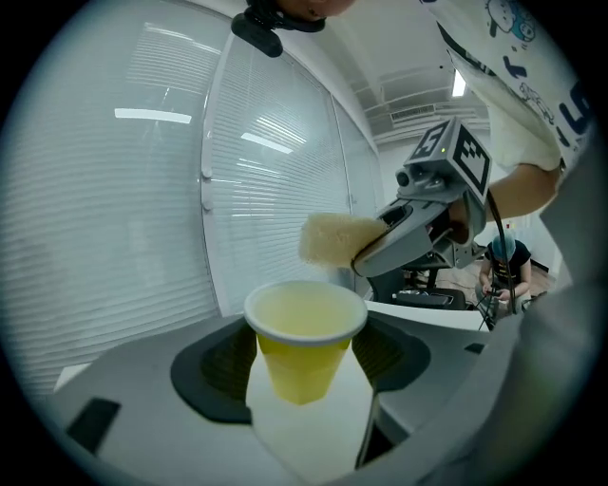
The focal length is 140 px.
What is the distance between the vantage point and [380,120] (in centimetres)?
237.5

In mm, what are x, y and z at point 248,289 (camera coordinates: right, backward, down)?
(-192, -477, 170)

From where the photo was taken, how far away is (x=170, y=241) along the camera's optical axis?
0.978ft

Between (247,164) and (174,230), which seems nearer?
(174,230)

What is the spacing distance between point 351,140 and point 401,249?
1746 millimetres

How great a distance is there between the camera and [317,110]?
33.53 inches

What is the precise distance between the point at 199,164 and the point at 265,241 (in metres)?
0.342

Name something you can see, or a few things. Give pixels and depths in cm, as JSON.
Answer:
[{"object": "loofah", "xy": [332, 238], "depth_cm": 11.4}, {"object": "cup", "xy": [304, 343], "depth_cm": 6.4}]

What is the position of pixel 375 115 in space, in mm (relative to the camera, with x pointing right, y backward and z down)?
(1602, -2350, -2770)

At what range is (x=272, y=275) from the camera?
22.02 inches

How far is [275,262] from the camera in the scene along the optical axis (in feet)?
1.888

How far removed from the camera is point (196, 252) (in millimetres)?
351

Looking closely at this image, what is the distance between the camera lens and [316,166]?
80.6cm

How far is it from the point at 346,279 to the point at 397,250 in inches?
42.61

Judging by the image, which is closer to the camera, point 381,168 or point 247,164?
point 247,164

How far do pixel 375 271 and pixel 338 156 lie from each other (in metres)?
1.207

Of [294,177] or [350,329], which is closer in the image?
[350,329]

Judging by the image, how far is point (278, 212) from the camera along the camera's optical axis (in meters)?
0.589
